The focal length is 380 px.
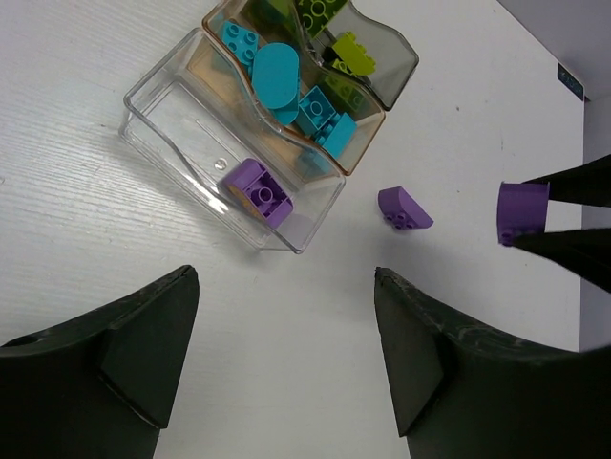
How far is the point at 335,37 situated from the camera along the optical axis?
1.297 feet

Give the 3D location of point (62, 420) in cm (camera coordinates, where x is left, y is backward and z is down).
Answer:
(4.2, -6.7, 3.4)

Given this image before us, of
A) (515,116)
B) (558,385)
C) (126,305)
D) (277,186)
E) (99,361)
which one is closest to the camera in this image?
(558,385)

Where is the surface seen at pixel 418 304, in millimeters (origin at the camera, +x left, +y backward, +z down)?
(-33, -101, 19)

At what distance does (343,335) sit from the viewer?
0.38 meters

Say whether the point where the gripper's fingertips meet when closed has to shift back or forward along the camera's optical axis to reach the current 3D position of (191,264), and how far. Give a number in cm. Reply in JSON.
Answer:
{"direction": "forward", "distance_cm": 15.7}

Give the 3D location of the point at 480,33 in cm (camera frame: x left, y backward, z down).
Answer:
(-27.2, -55.3, -29.7)

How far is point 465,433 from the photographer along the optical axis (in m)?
0.07

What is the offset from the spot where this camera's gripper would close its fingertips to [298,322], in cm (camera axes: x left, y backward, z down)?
(-0.5, -20.7, 6.8)

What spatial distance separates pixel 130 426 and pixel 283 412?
0.909 feet

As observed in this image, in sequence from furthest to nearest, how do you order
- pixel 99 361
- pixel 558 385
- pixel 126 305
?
pixel 126 305
pixel 99 361
pixel 558 385

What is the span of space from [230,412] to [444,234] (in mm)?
329

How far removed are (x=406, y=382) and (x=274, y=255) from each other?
0.819ft

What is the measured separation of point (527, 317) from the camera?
572mm

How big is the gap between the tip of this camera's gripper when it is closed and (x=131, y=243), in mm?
181

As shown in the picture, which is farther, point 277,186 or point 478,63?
point 478,63

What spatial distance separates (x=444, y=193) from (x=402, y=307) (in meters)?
0.41

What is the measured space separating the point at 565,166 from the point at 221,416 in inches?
28.16

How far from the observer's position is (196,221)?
12.23 inches

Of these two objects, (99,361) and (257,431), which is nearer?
(99,361)

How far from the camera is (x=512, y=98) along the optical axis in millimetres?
590

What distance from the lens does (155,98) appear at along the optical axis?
0.979 feet

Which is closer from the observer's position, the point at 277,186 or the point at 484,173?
the point at 277,186

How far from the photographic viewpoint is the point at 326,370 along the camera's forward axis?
1.213 feet

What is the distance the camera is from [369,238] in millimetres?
411

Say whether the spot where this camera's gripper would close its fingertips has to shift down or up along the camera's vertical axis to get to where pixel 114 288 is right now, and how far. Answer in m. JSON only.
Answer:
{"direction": "down", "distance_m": 0.024}

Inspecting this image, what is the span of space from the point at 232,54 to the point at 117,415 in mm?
246
